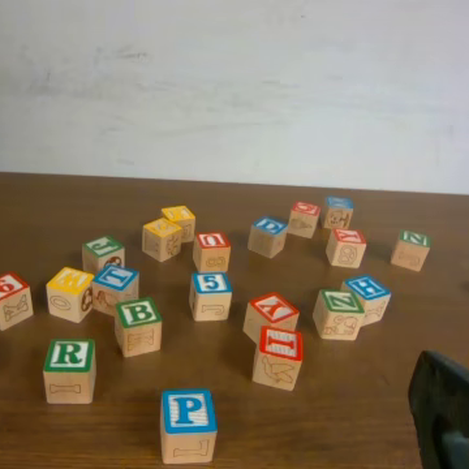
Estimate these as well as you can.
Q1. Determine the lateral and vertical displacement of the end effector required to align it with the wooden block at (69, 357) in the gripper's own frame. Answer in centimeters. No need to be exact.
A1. Left 7 centimeters, down 13 centimeters.

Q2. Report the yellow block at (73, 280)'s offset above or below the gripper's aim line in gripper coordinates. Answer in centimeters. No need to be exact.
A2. Down 12 centimeters.

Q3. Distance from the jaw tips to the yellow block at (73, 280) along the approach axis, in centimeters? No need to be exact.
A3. 23 centimeters.

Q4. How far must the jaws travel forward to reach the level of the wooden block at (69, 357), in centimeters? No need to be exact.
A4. 15 centimeters.

